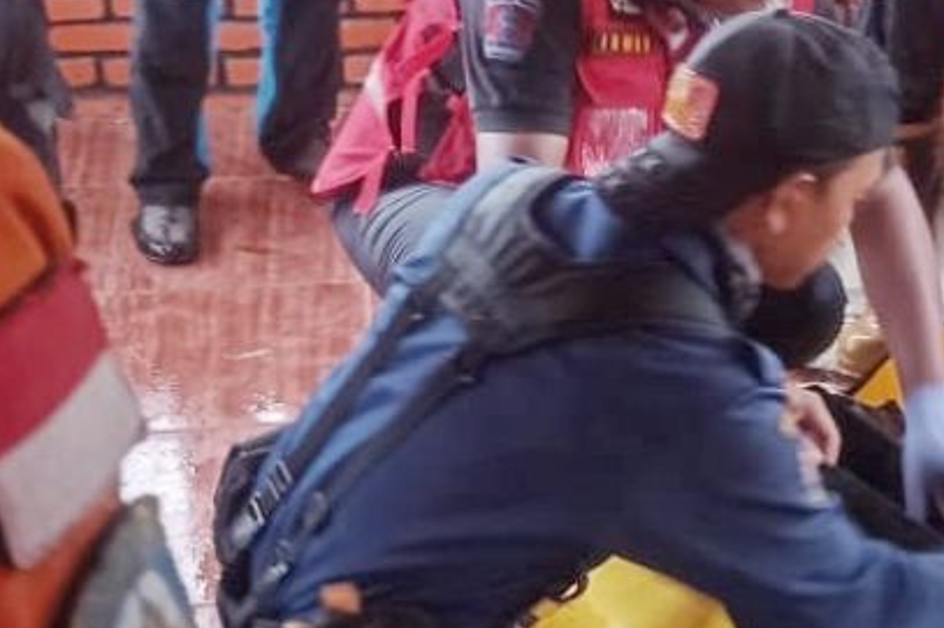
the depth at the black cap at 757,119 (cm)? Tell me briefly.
The estimated depth of the black cap at 757,119 from the camera is 220.7 centimetres.
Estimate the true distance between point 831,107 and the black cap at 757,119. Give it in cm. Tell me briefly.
The actual distance between point 831,107 and the black cap at 757,119 is close to 7.4 centimetres.
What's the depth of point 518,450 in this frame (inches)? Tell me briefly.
The distance from the camera to point 518,450 is 85.7 inches.
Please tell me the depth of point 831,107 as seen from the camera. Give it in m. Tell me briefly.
Seen from the camera, point 831,107 lies at a depth of 2.234 metres.
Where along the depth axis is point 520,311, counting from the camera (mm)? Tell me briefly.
The estimated depth of point 520,311 from the camera is 2174 millimetres.
